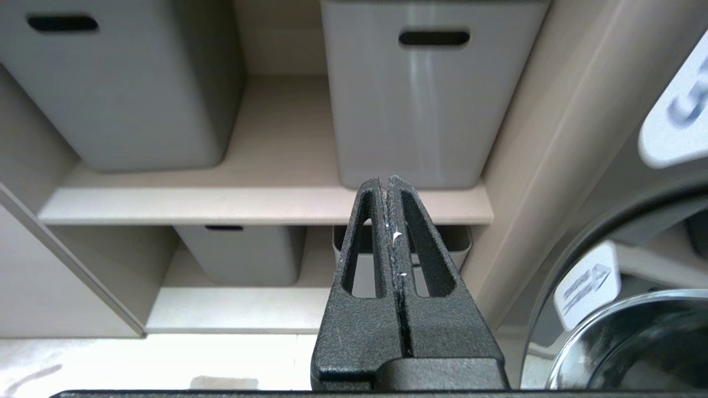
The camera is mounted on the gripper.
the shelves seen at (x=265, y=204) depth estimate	22.9 inches.
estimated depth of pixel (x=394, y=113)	18.6 inches.
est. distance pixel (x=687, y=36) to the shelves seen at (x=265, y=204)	20.3 inches.
